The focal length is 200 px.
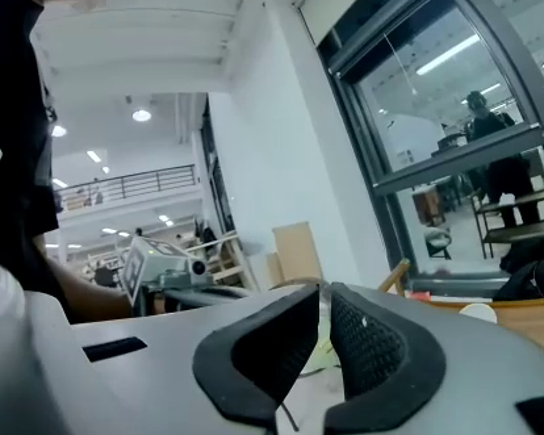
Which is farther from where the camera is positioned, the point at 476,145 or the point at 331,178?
the point at 331,178

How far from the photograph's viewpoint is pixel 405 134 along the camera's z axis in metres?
0.86

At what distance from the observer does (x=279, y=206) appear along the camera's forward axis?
1551 mm

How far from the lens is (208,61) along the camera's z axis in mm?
1859

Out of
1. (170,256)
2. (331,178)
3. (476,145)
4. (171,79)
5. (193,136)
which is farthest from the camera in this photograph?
(193,136)

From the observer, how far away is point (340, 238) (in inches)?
38.64

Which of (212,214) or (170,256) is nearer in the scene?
(170,256)

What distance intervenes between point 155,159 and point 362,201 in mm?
6663

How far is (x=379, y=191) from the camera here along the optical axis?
0.99 m

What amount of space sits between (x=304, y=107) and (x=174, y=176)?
6.30m

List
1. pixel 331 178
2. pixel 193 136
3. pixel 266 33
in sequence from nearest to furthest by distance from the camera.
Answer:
pixel 331 178 < pixel 266 33 < pixel 193 136

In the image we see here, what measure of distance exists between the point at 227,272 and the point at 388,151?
5.784 feet

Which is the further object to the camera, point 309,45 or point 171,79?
point 171,79

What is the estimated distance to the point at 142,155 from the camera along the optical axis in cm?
571.5

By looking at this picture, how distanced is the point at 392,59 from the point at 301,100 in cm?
59.6

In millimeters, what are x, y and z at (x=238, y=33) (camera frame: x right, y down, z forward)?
(-406, -1621, 1381)

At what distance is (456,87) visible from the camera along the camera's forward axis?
525 millimetres

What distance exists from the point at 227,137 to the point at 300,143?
163.9 centimetres

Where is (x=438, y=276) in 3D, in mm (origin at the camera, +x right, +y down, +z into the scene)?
(939, 389, 895)

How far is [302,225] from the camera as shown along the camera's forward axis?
1.29m

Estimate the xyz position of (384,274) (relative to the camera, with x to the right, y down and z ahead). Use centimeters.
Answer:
(61.2, 33.9, 99.1)

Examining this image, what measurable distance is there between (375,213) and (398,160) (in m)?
0.34

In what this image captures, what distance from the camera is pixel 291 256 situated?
1578 millimetres
